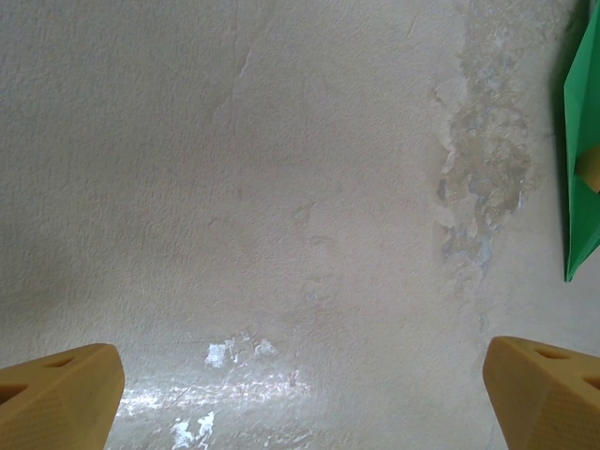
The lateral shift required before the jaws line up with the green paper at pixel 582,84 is 0.177 m to the right.
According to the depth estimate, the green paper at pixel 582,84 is 0.227 m from the camera.
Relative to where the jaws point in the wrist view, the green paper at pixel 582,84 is 0.050 m up.
